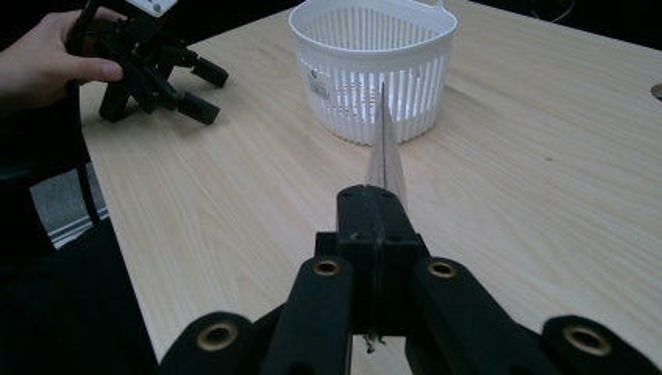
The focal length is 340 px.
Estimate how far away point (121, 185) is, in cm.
33.8
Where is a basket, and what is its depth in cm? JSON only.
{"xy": [372, 66], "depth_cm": 26.5}
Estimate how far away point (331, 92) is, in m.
0.30
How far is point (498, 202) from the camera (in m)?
0.27
